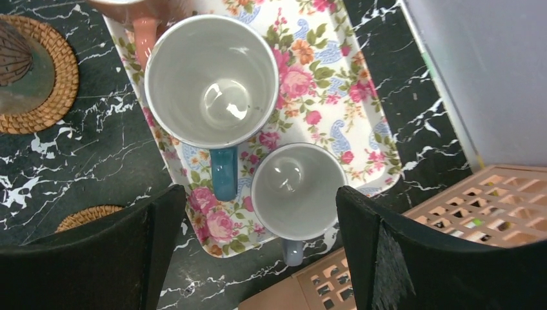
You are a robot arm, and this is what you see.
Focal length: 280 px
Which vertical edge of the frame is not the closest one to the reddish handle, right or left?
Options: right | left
right
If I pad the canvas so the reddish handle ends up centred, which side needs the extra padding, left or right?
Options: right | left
left
